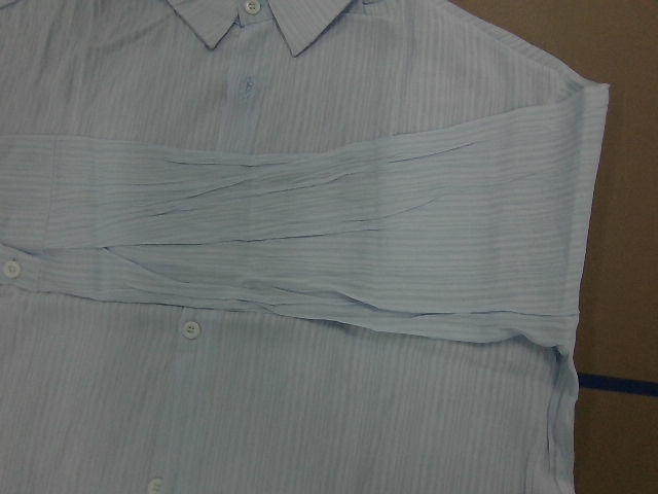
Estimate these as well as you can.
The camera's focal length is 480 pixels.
Pixel (x=474, y=427) to pixel (x=289, y=283), how far (centimeters)? Format: JSON
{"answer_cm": 16.4}
What is the true 3D distance from pixel (x=350, y=21) to pixel (x=231, y=163) (centimeters)? Format: JSON
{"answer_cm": 14.6}
What is the distance between the camera and pixel (x=289, y=283) (centimeters)? Format: JSON
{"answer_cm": 34.5}
How much distance separates the camera from pixel (x=231, y=163) (centimeters)? Format: JSON
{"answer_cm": 35.9}
What depth would a depth sensor at the camera report for pixel (x=482, y=86) (centimeters)? Format: JSON
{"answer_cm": 36.5}
Could you check if pixel (x=350, y=21) is closer to the camera than 50 centimeters? Format: JSON
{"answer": true}
